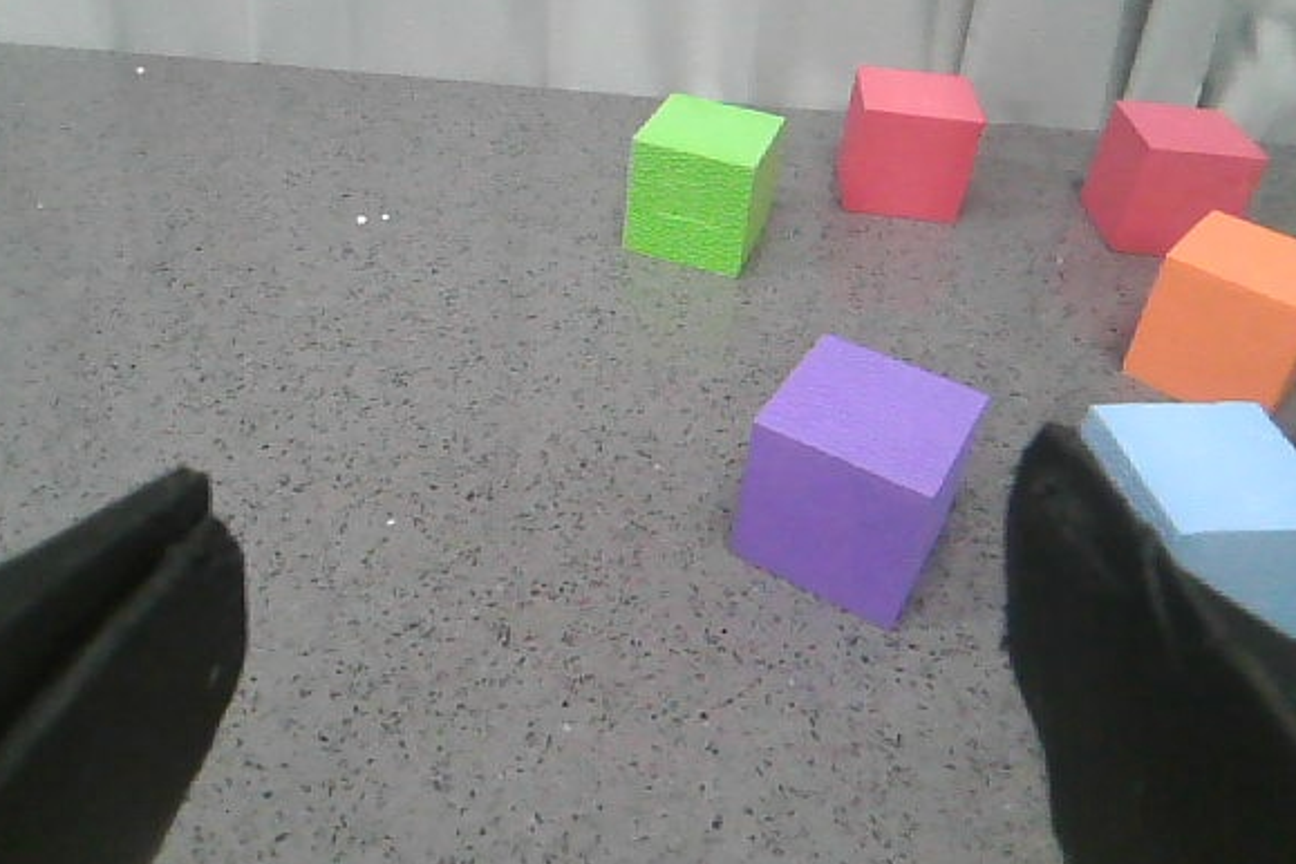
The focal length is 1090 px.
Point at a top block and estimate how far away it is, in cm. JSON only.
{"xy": [1171, 162], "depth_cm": 55.4}
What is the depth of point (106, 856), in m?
0.076
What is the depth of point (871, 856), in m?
0.296
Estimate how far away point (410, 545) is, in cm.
37.3
